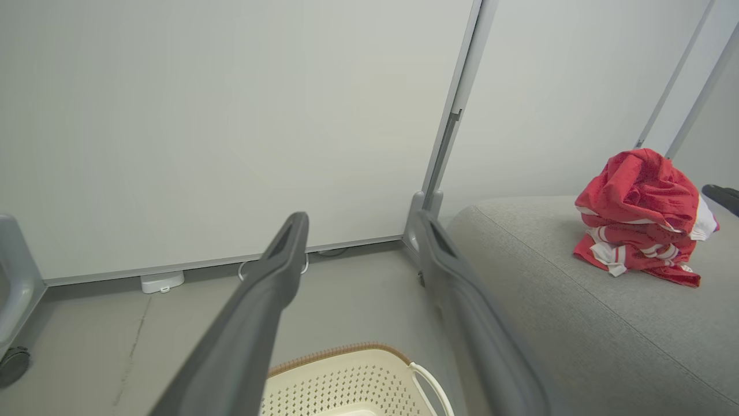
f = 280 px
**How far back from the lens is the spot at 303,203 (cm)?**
74.2 centimeters from the camera.

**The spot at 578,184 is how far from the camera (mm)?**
I'd say 1270 millimeters.

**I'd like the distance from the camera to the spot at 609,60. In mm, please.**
956 millimeters, roughly.

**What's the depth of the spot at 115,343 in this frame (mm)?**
Maybe 553 millimeters.

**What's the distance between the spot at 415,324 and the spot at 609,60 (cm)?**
111.5 centimeters or so.

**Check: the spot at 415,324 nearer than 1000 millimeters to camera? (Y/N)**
Y

